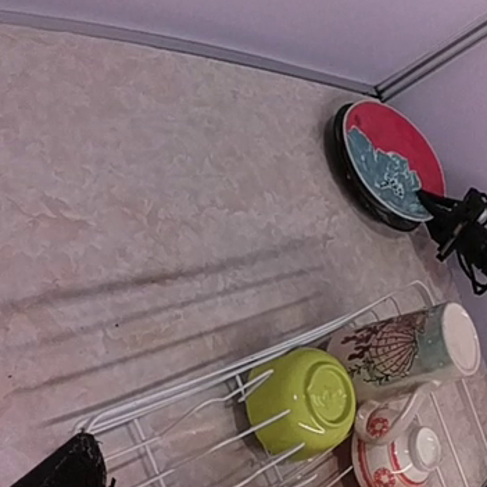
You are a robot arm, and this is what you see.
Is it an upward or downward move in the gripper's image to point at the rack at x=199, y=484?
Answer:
down
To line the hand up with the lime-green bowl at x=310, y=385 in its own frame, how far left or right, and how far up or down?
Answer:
right by 3 millimetres, down by 217 millimetres
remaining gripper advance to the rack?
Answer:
167 millimetres
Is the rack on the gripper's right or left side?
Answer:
left
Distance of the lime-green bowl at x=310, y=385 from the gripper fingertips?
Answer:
321 millimetres
